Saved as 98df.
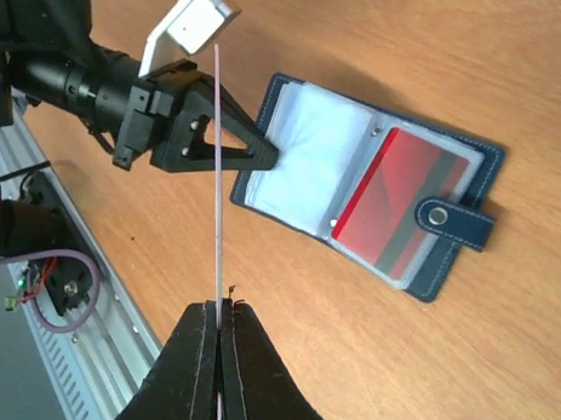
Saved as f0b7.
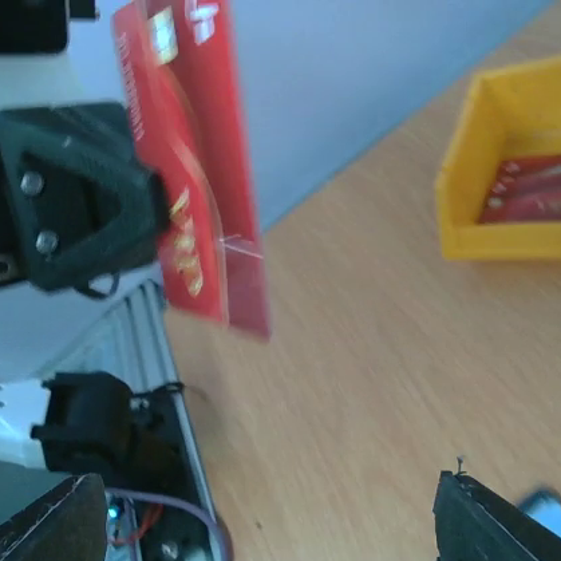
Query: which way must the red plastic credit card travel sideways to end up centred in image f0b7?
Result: Right.
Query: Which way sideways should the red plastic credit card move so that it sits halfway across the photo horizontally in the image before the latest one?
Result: Left.
